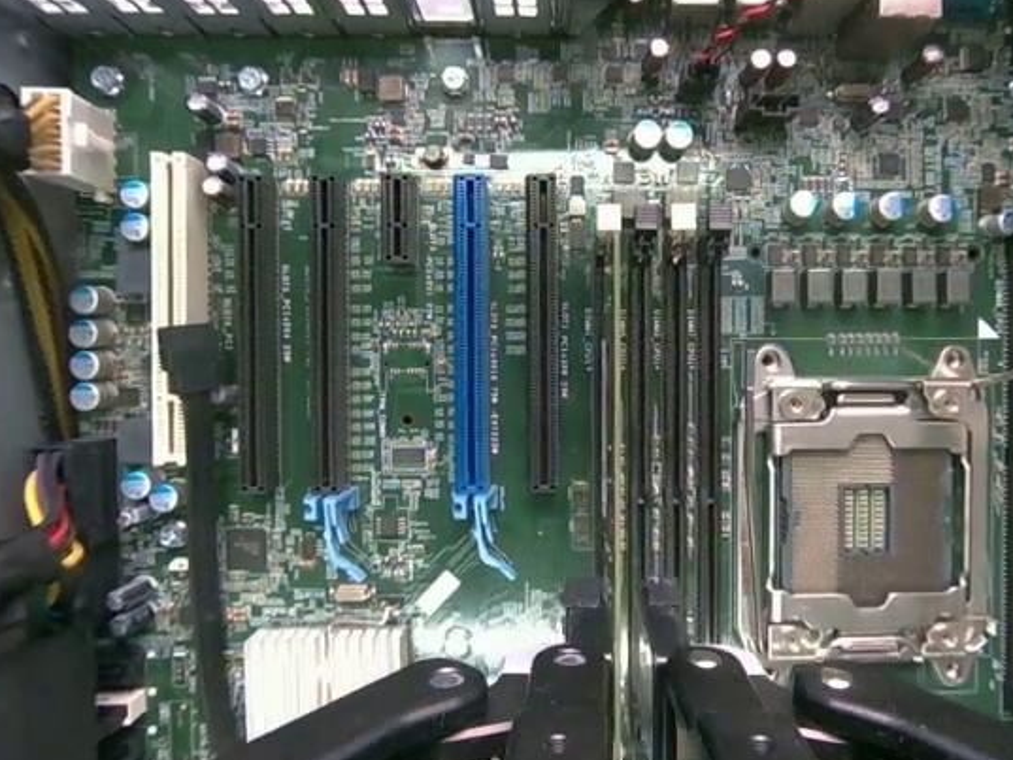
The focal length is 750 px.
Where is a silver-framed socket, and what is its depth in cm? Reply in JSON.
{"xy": [866, 510], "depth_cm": 22.0}
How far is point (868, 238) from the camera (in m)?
0.221
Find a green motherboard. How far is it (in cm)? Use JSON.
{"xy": [414, 370], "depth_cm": 21.7}
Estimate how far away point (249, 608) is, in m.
0.216
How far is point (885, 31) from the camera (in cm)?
20.2
